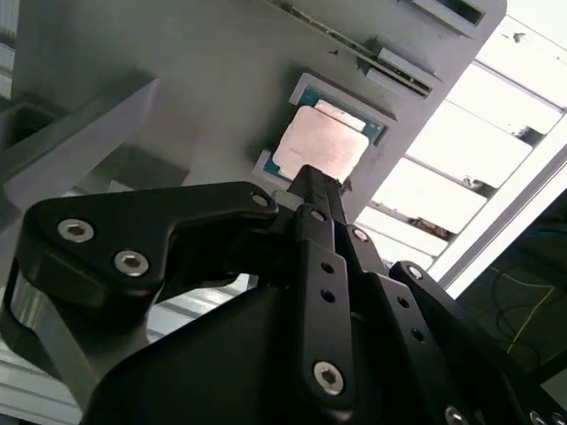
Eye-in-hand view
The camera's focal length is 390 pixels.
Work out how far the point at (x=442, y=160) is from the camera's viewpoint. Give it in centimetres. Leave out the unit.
23.1
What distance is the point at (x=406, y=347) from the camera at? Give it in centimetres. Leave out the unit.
7.8
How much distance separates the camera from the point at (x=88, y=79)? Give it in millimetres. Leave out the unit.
213
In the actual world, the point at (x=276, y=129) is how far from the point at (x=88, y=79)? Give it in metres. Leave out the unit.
0.108
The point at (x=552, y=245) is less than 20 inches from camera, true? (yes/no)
No
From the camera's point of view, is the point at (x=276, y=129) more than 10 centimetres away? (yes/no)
Yes
